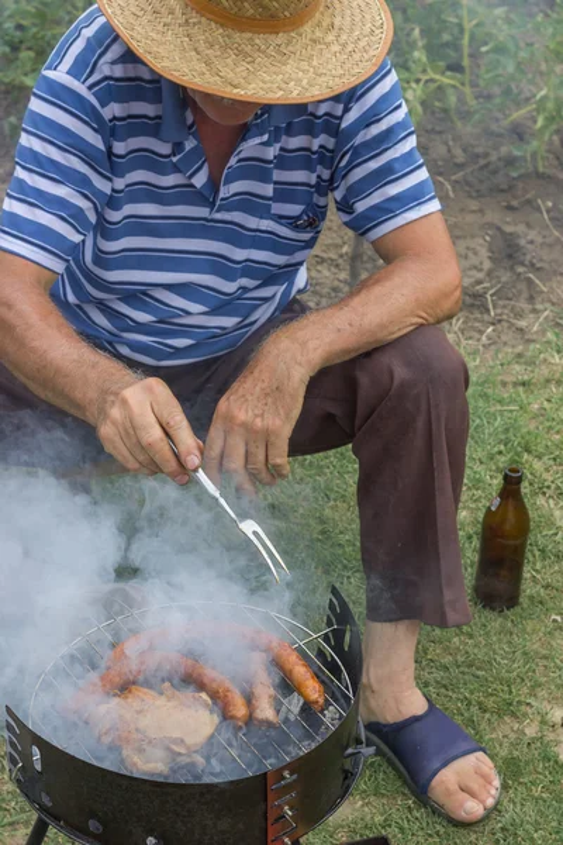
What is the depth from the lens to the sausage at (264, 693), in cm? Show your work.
Edges: (255, 651), (265, 724)
Real span across the view ≈ 15.5 cm
Span in the image = √((265 - 255)² + (724 - 651)²) = 74 px
Focal length ≈ 1080 px
Depth = focal length × real span / span in the image = 1080 × 15.5 / 74 = 226.2 cm
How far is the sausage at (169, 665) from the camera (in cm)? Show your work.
Edges: (83, 688), (249, 709)
Real span across the view ≈ 35.6 cm
Span in the image = √((249 - 83)² + (709 - 688)²) = 167 px
Depth = focal length × real span / span in the image = 1080 × 35.6 / 167 = 230.2 cm
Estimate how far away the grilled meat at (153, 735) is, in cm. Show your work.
Edges: (88, 721), (219, 721)
Real span across the view ≈ 26.2 cm
Span in the image = 219 - 88 = 131 px
Depth = focal length × real span / span in the image = 1080 × 26.2 / 131 = 216.0 cm
